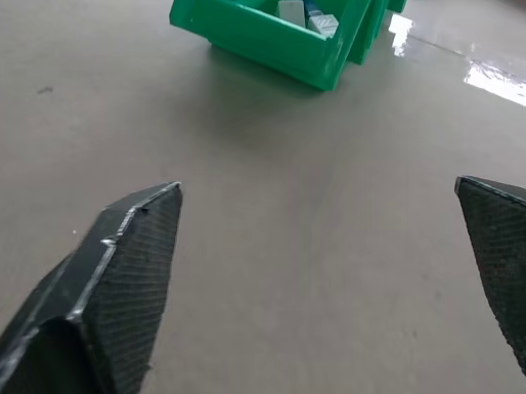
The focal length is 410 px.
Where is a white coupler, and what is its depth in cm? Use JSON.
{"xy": [294, 12], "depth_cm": 29.5}
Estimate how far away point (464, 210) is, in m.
0.099
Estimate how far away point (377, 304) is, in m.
0.181
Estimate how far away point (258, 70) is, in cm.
29.1
